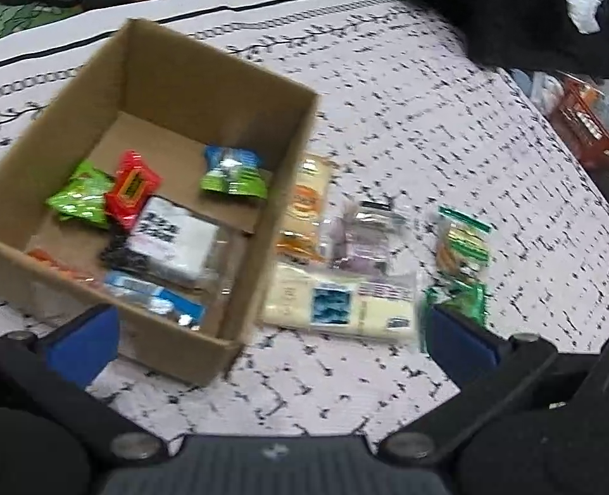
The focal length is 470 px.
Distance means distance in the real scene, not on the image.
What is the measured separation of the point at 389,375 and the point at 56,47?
0.396 metres

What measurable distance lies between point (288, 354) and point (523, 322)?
0.234 meters

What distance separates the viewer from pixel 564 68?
675 millimetres

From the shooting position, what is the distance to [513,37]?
58.7 centimetres

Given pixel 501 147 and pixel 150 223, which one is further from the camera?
pixel 501 147

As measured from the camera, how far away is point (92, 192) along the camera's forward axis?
0.286 m

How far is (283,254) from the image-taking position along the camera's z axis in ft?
1.161

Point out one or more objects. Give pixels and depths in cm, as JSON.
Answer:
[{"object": "open brown cardboard box", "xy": [147, 211], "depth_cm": 29.8}]

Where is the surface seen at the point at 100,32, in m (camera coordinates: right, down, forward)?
(-0.191, -0.199, 0.379)

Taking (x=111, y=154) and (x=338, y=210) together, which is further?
(x=338, y=210)

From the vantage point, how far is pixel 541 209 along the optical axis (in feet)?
1.654

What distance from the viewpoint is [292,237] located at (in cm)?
34.6

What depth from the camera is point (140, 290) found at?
0.280 m

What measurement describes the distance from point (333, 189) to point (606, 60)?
646 mm

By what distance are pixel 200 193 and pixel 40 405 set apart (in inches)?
11.25

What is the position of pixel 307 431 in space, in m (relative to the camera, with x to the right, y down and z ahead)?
(0.003, 0.121, 0.292)

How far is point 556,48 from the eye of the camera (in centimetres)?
64.1

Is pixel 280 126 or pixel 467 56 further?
pixel 467 56
